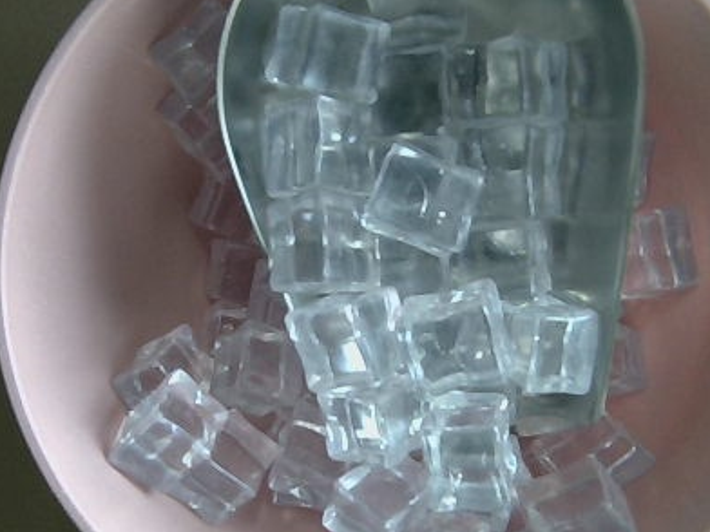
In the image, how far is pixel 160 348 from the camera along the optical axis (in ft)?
0.81

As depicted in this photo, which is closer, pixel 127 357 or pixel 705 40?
pixel 705 40

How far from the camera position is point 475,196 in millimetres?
202

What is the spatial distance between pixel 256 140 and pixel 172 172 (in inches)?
2.53

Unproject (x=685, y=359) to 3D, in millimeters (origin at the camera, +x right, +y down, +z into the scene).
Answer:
(97, 27, 246)

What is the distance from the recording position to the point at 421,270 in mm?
218

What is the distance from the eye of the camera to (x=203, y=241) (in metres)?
0.28

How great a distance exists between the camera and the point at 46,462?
19.6 cm

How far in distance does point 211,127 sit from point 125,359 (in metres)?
0.07

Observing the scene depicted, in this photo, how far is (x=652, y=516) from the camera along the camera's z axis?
0.729 feet

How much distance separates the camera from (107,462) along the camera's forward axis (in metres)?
0.22

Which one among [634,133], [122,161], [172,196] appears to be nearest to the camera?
[634,133]

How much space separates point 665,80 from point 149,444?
17.2cm

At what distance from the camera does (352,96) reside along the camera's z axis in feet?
0.71

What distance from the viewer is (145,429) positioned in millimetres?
225

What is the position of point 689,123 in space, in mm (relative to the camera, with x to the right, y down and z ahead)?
(92, -39, 235)

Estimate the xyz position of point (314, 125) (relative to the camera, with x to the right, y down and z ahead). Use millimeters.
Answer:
(-10, -35, 213)

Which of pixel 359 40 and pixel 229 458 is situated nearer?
pixel 359 40

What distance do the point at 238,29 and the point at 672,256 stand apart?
0.456 feet

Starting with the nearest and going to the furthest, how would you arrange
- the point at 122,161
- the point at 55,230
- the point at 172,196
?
the point at 55,230, the point at 122,161, the point at 172,196

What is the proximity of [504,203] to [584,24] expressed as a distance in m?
0.04

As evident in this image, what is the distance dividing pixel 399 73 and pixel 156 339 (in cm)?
10.9
